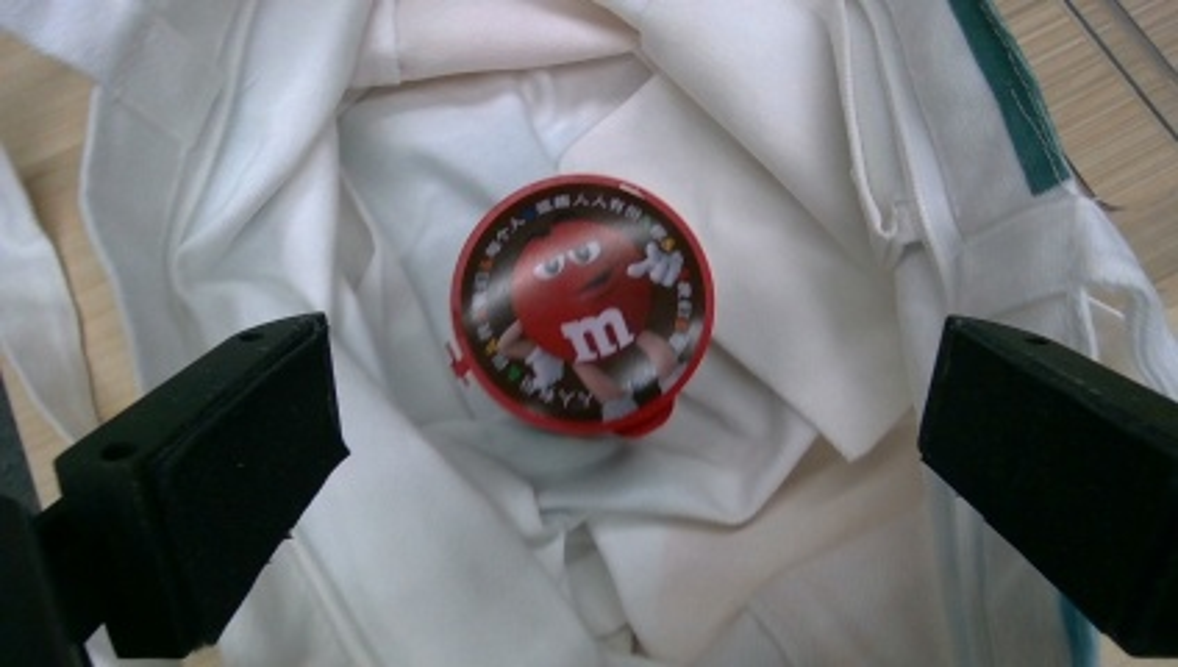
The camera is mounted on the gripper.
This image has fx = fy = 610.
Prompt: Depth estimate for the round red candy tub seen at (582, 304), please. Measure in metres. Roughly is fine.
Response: approximately 0.14 m

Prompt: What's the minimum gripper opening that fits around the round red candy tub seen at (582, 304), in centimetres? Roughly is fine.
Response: approximately 6 cm

